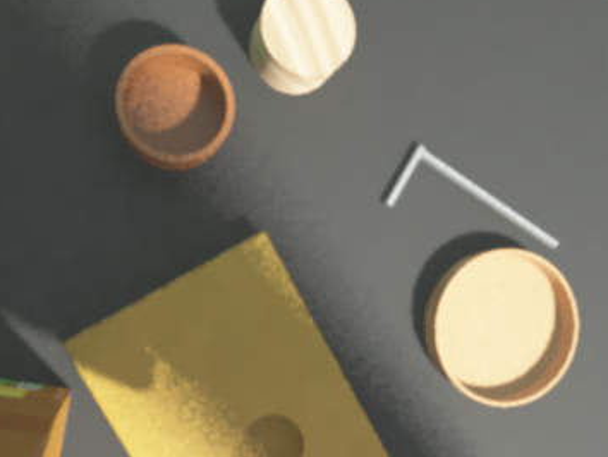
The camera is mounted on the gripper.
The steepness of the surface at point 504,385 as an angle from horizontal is 1°.
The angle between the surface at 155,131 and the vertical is 90°.
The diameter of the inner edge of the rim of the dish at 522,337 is 48mm.
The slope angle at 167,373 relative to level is 0°.
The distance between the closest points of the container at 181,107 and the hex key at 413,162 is 54mm.
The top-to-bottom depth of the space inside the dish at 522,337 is 7mm.
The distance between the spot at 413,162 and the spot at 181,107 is 74mm.
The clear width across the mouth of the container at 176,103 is 28mm.
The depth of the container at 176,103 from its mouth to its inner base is 13mm.
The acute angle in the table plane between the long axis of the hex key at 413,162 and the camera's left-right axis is 31°.
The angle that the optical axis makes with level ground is 76°.
